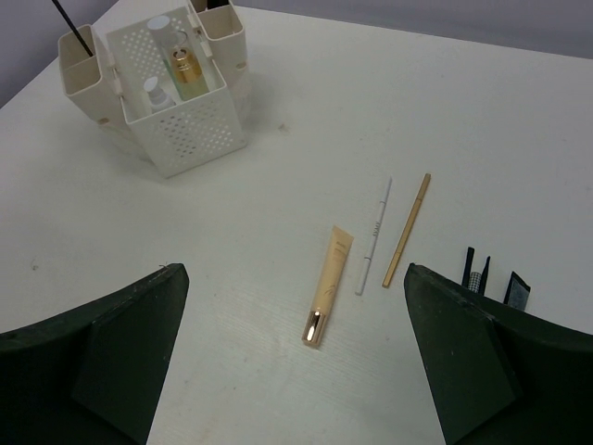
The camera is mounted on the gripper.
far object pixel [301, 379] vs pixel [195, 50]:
Pixel [195, 50]
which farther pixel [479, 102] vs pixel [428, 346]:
Pixel [479, 102]
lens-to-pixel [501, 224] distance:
39.0 cm
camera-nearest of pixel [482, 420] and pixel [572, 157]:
Pixel [482, 420]
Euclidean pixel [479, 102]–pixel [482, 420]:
49.2 cm
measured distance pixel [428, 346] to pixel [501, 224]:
32.5 cm
